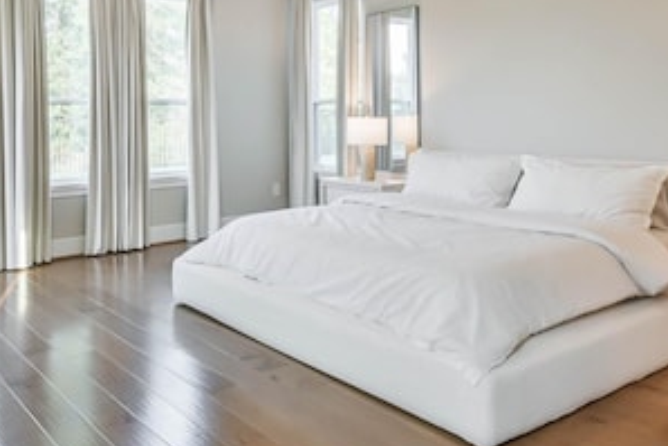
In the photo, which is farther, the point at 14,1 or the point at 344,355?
the point at 14,1

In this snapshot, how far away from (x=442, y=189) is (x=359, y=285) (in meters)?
1.86

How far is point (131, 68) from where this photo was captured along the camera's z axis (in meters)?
5.53

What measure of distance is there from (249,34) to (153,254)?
7.87ft

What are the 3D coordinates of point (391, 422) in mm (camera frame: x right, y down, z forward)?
(205, 763, 2798)

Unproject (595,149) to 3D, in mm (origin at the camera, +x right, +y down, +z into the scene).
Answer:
(1701, -517, 4621)

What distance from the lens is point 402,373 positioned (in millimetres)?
2820

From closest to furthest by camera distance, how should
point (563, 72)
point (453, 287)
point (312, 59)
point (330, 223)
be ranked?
point (453, 287), point (330, 223), point (563, 72), point (312, 59)

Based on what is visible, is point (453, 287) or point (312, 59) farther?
point (312, 59)

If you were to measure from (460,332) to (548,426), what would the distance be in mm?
529

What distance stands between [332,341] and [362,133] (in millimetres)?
2769

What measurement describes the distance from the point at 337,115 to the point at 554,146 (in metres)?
2.09

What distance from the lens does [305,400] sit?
9.74 ft

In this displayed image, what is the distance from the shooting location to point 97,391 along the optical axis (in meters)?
2.98

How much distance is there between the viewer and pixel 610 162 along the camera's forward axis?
4366mm

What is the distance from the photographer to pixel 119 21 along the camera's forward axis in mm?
5398

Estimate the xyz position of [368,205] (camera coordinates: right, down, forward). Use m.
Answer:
(0.21, -0.14, 4.51)

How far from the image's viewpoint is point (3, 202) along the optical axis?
4930mm

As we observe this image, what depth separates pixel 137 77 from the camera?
558cm

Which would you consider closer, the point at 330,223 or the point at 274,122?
the point at 330,223

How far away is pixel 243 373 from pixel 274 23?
4.37 metres

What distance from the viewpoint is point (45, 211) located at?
5.18m

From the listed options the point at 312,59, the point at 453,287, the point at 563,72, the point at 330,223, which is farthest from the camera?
the point at 312,59
